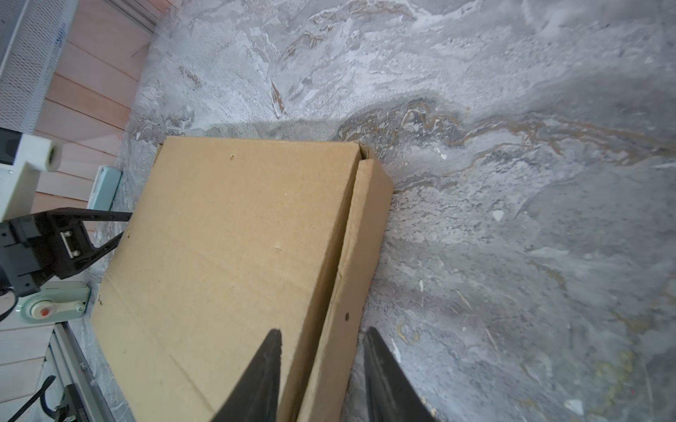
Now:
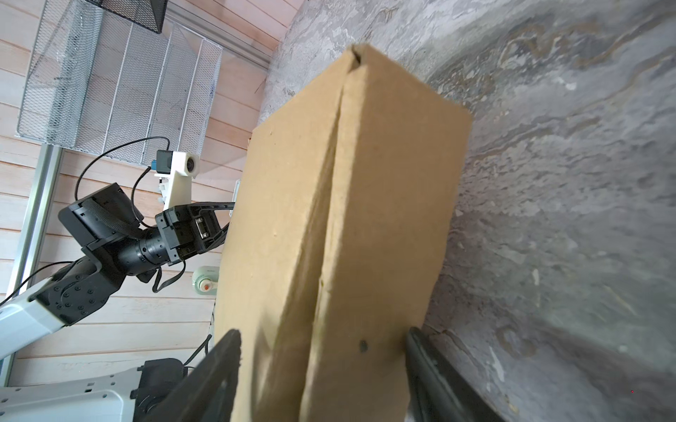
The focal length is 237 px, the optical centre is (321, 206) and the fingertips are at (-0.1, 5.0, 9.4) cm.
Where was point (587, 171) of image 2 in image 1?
[450, 216]
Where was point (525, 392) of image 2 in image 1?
[413, 367]
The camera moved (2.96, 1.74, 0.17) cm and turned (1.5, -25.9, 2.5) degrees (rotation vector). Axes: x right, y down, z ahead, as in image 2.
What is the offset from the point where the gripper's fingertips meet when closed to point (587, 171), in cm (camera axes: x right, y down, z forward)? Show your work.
Match in image 1: (450, 216)
Lens distortion: small
Without the rotation = (450, 216) rotated by (-1.5, 25.9, -2.5) degrees = (654, 217)
Disparity in x = 654 - 587 = 67 px
Pixels from centre = 654 - 321 = 333 px
Depth = (focal length * move right - pixels from centre * move ahead) / disparity = (237 * 2.96 - 333 * 0.17) / 67 = (701.52 - 56.61) / 67 = 644.91 / 67 = 9.6 cm
Right of the camera = (x - centre x) * depth / focal length = (587 - 321) * 9.6 / 237 = 10.8 cm
Down from the camera = (y - centre y) * depth / focal length = (171 - 206) * 9.6 / 237 = -1.4 cm
From the fingertips = (right, down, depth) - fingertips = (10.8, -1.4, 9.6) - (-0.1, 5.0, 9.4) = (10.9, -6.4, 0.2) cm
Would closing now pinch that exact spot? no
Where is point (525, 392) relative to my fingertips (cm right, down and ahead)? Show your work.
Match in image 1: (413, 367)
Lens distortion: small
Without the rotation = (413, 367) rotated by (-1.5, 25.9, -2.5) degrees = (593, 433)
Disparity in x = 593 - 525 = 68 px
Pixels from centre = 593 - 321 = 272 px
Depth = (focal length * move right - pixels from centre * move ahead) / disparity = (237 * 2.96 - 272 * 0.17) / 68 = (701.52 - 46.24) / 68 = 655.28 / 68 = 9.6 cm
Right of the camera ~ 8.3 cm
Down from the camera ~ 7.1 cm
From the fingertips = (right, down, depth) - fingertips = (8.3, 7.1, 9.6) - (-0.1, 5.0, 9.4) = (8.4, 2.1, 0.2) cm
Would closing now pinch that exact spot? no
